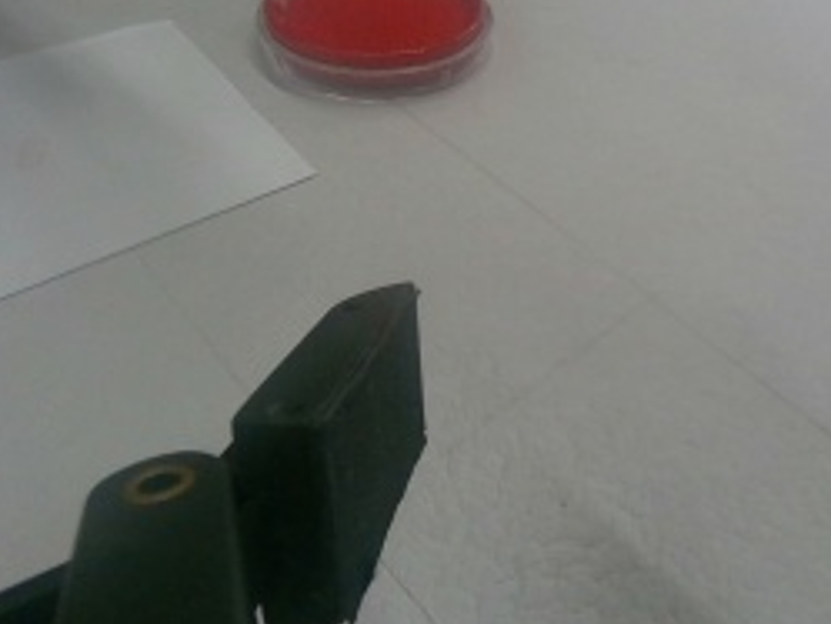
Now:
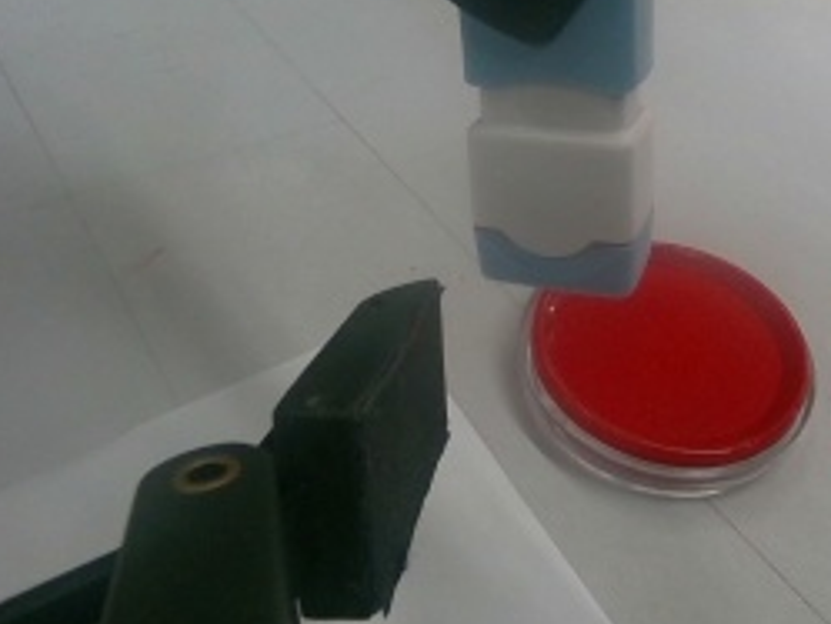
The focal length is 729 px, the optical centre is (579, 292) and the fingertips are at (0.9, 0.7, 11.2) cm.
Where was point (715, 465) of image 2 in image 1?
[414, 64]
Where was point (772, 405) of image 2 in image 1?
[459, 29]
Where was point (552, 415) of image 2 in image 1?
[281, 56]
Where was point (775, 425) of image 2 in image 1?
[461, 34]
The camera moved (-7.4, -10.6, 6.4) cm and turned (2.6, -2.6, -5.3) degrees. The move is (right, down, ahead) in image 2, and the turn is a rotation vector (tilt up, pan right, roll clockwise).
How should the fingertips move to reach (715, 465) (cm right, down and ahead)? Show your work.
Match in image 1: (414, 64)
Lens distortion: small
Corrected for the turn = (414, 64) rotated by (-2.6, 2.6, 5.3) degrees = (470, 89)
Disparity in y = 89 - 465 = -376 px
Pixels from centre = 89 - 292 = -203 px
Depth = (focal length × move down - pixels from centre × move ahead) / disparity = (729 × (-10.6) - (-203) × 6.4) / (-376) = (-7727.4 - (-1299.2)) / (-376) = -6428.2 / (-376) = 17.1 cm
Right of the camera = (x - centre x) × depth / focal length = (715 - 579) × 17.1 / 729 = 3.2 cm
Down from the camera = (y - centre y) × depth / focal length = (465 - 292) × 17.1 / 729 = 4.1 cm
From the fingertips = (right, down, depth) - fingertips = (3.2, 4.1, 17.1) - (0.9, 0.7, 11.2) = (2.3, 3.4, 5.9) cm
Between the fingers? no
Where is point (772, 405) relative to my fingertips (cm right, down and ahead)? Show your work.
Match in image 1: (459, 29)
Lens distortion: small
Corrected for the turn = (459, 29) rotated by (-2.6, 2.6, 5.3) degrees = (517, 59)
Disparity in y = 59 - 405 = -346 px
Pixels from centre = 59 - 292 = -233 px
Depth = (focal length × move down - pixels from centre × move ahead) / disparity = (729 × (-10.6) - (-233) × 6.4) / (-346) = (-7727.4 - (-1491.2)) / (-346) = -6236.2 / (-346) = 18.0 cm
Right of the camera = (x - centre x) × depth / focal length = (772 - 579) × 18.0 / 729 = 4.8 cm
Down from the camera = (y - centre y) × depth / focal length = (405 - 292) × 18.0 / 729 = 2.8 cm
From the fingertips = (right, down, depth) - fingertips = (4.8, 2.8, 18.0) - (0.9, 0.7, 11.2) = (3.9, 2.1, 6.8) cm
Between the fingers? no
